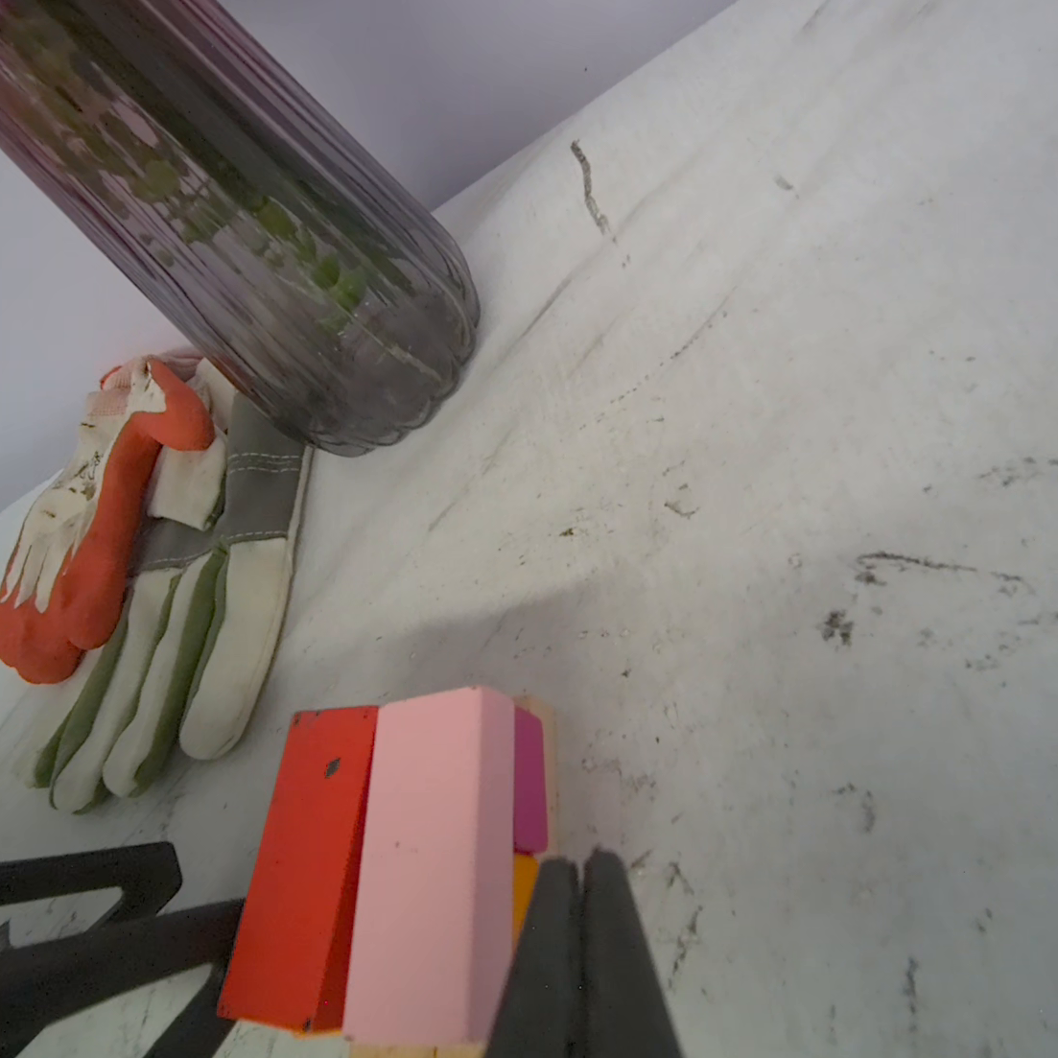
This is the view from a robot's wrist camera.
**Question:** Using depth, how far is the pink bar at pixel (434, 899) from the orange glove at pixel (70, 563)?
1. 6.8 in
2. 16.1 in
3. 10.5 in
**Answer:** 3

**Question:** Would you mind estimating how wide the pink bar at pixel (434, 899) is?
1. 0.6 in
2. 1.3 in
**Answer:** 2

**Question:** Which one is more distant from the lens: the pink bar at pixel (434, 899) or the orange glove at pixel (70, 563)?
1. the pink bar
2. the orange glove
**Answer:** 2

